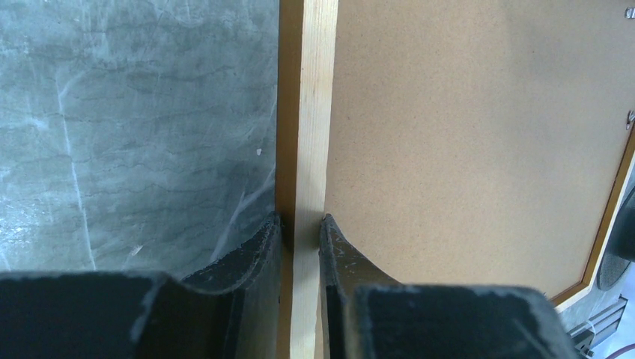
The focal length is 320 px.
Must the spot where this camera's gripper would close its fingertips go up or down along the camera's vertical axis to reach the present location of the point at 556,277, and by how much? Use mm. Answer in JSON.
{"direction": "down", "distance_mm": 88}

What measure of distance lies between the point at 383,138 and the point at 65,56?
0.129m

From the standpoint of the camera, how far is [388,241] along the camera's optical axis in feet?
0.612

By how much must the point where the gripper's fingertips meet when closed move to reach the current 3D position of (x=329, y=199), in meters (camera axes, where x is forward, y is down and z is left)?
(0.006, -0.009, -0.012)

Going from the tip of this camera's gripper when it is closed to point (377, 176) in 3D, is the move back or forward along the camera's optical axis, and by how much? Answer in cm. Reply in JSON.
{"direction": "forward", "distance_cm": 1.9}

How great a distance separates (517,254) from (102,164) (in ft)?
1.028

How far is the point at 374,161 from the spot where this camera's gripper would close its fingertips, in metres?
0.047

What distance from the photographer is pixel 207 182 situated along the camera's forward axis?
0.436 ft

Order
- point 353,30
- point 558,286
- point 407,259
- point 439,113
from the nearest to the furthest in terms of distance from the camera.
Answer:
point 353,30 → point 439,113 → point 407,259 → point 558,286

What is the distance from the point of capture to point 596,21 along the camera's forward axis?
0.801ft

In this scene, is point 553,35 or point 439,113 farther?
point 553,35

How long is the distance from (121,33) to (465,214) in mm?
215

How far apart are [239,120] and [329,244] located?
65 mm

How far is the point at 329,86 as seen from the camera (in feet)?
0.421

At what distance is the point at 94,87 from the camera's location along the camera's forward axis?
105mm

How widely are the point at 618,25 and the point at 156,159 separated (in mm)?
361

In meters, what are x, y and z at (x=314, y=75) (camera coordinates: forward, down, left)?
(0.124, -0.041, 0.001)

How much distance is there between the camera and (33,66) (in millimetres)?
96

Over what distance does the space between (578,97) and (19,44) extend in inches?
13.65

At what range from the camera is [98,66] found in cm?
10.4

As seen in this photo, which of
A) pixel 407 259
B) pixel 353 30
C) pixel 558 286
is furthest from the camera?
pixel 558 286

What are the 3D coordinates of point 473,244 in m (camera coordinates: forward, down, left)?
(0.238, 0.046, -0.116)

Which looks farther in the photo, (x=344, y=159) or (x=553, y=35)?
(x=553, y=35)

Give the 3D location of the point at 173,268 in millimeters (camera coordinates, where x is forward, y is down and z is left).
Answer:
(135, 37, 60)

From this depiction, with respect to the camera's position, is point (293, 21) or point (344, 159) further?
point (344, 159)

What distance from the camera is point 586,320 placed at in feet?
1.709

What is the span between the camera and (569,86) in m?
0.251
